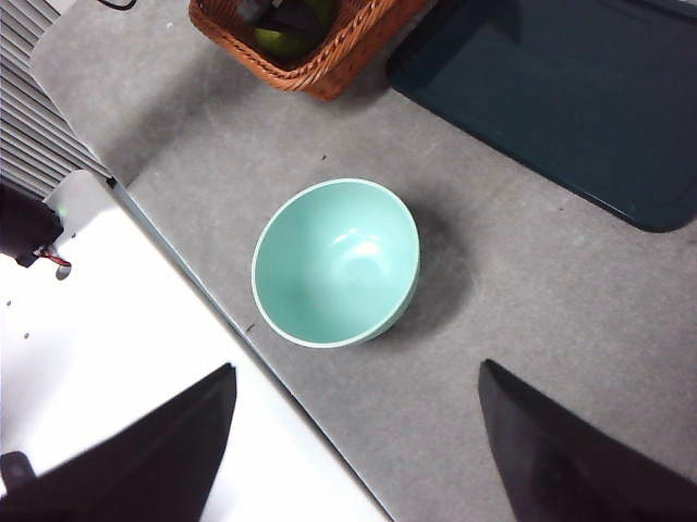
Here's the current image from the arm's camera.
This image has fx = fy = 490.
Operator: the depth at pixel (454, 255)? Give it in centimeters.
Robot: 35.8 centimeters
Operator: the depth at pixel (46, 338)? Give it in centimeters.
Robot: 46.5 centimeters
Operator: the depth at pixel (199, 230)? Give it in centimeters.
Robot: 44.7 centimeters
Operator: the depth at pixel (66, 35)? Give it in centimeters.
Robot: 63.7 centimeters
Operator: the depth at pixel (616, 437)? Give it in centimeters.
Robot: 28.5 centimeters
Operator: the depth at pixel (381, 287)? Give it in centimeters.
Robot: 36.3 centimeters
